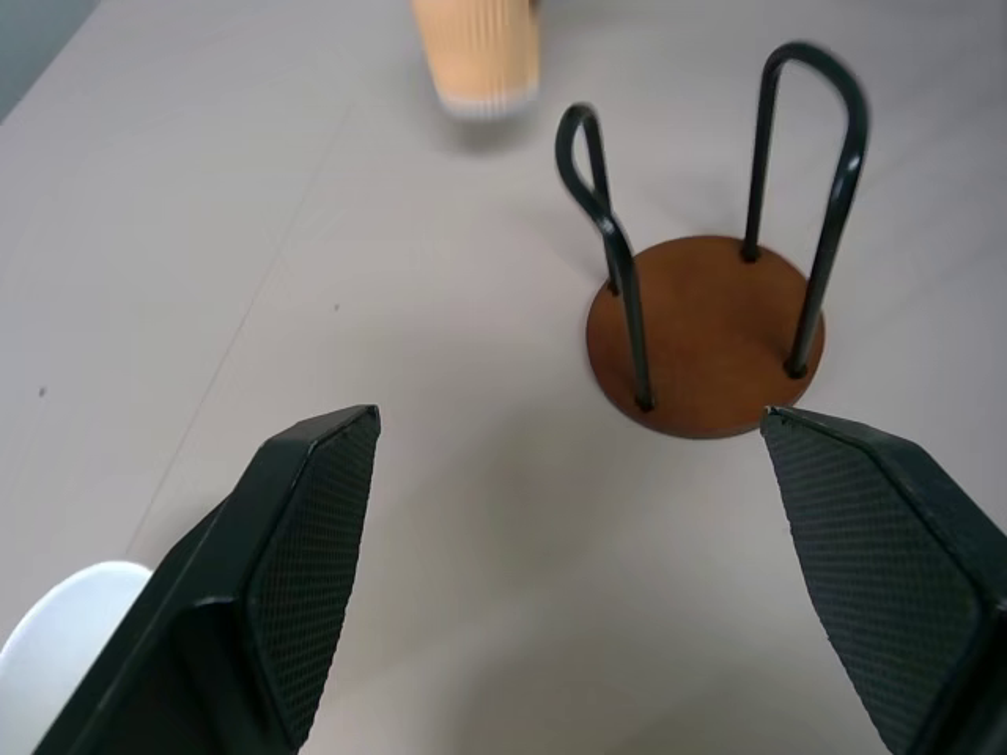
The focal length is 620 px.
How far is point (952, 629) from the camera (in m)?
0.061
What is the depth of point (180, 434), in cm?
35.5
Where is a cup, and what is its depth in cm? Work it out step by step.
Pixel: (480, 43)
Opposite edges: (428, 59), (538, 59)
Apparent size = 538 - 428 = 110 px
Actual size ≈ 5.5 cm
Depth = focal length * actual size / apparent size = 620 * 5.5 / 110 = 31.0 cm
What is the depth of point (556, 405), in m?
0.295
